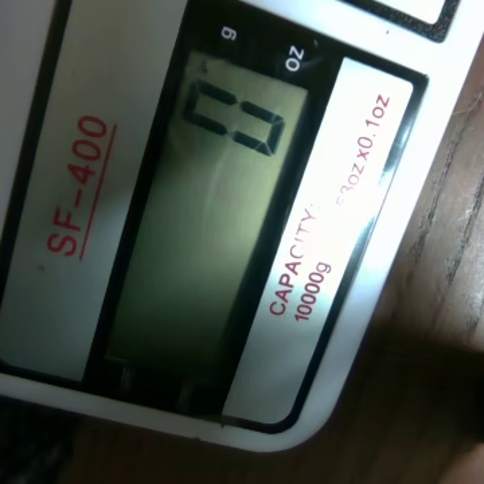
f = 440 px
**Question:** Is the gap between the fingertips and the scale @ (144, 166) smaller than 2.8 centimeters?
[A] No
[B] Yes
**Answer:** [A]

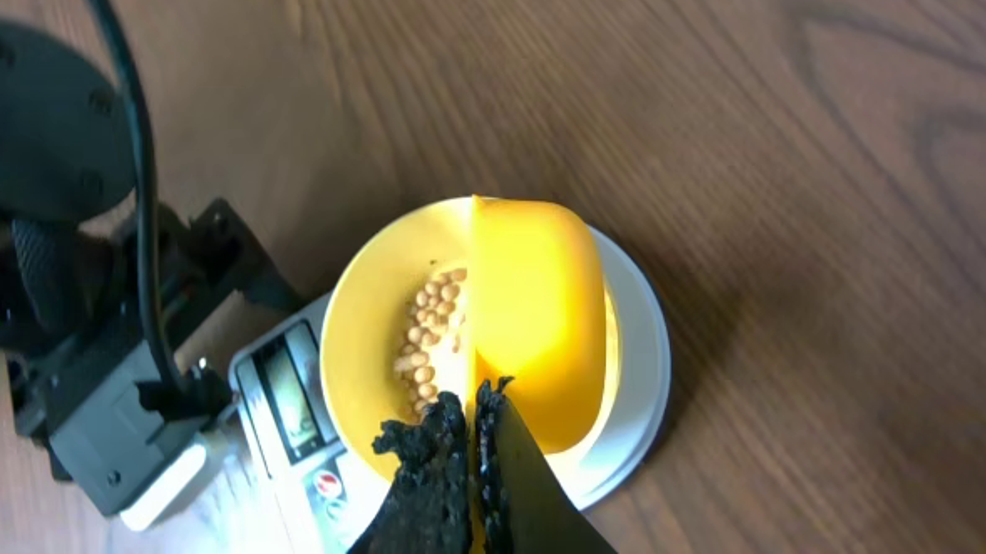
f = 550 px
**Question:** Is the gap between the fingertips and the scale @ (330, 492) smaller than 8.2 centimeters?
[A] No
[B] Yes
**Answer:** [A]

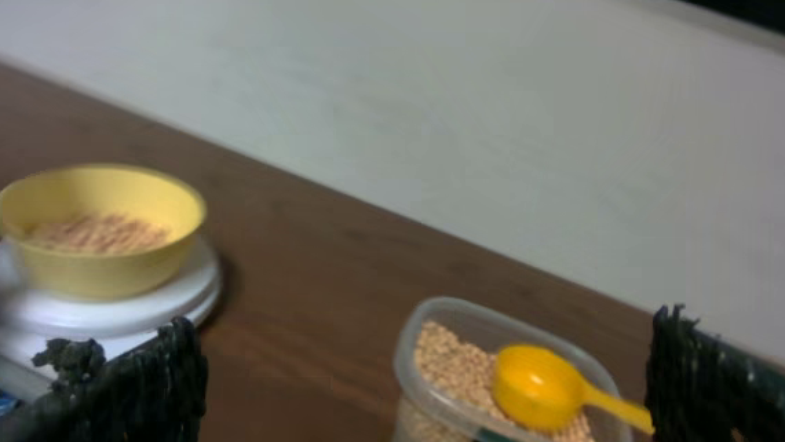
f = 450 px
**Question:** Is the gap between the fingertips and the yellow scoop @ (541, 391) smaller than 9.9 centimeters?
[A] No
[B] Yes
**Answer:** [A]

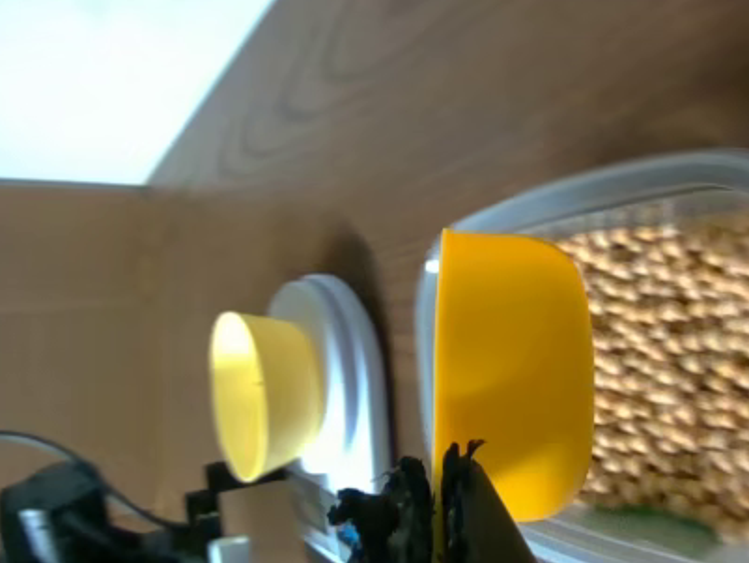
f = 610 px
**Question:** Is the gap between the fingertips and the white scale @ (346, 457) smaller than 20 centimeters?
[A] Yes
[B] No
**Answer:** [B]

